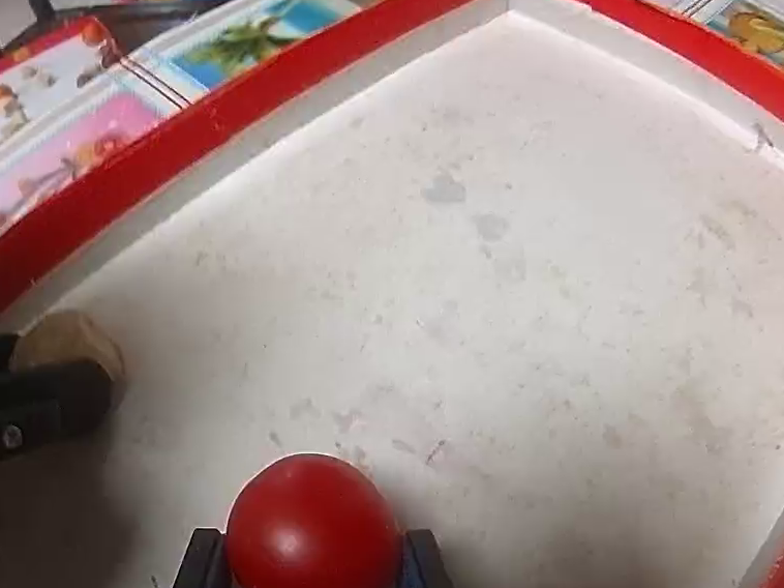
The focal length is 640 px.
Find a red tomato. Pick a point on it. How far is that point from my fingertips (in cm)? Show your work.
Where the fingertips would meet: at (310, 557), depth: about 12.9 cm
Red tomato: at (312, 538), depth: about 10.2 cm
Forward = object depth - fingertip depth = 10.2 - 12.9 = -2.7 cm
Right of the fingertips: about 0.0 cm
Down from the fingertips: about -1.1 cm
Distance = sqrt(forward^2 + right^2 + down^2) = sqrt((-2.7)^2 + 0.0^2 + (-1.1)^2) = 2.9 cm
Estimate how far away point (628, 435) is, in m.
0.135
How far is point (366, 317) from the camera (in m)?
0.162
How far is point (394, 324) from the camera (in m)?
0.160
